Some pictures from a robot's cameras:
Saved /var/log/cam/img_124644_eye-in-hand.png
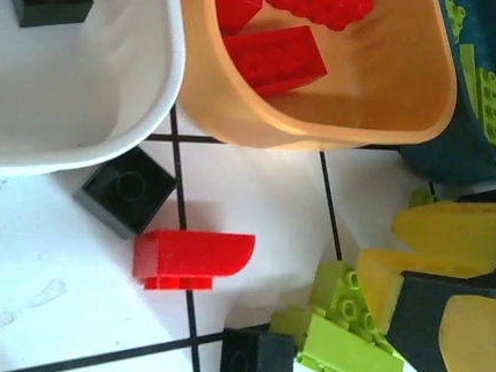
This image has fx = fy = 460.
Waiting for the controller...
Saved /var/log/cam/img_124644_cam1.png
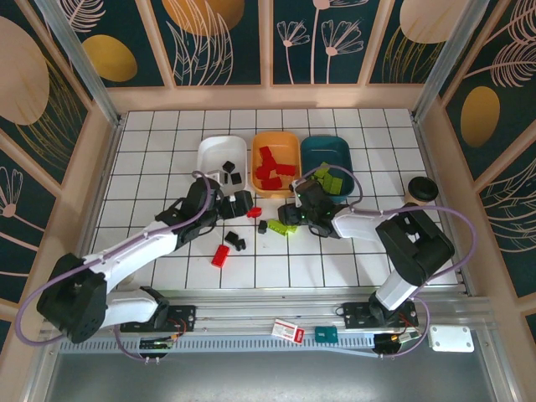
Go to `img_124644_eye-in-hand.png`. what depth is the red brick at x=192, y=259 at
19.2 cm
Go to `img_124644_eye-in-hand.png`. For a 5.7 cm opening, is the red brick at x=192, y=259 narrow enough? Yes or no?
yes
